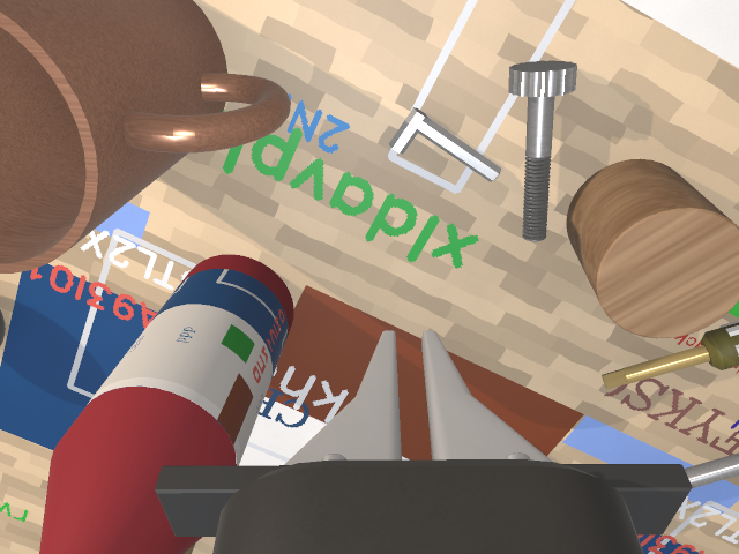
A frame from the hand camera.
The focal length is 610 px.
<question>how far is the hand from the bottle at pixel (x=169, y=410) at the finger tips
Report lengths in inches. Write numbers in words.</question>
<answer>three inches</answer>
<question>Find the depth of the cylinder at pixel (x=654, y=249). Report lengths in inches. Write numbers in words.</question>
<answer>eight inches</answer>
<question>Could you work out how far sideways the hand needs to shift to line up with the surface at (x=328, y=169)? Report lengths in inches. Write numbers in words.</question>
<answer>left one inch</answer>
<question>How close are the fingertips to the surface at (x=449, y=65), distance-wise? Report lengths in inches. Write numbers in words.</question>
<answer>five inches</answer>
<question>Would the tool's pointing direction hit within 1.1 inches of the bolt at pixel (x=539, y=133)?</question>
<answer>no</answer>
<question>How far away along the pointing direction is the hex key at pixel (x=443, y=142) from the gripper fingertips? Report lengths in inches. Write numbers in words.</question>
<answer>four inches</answer>
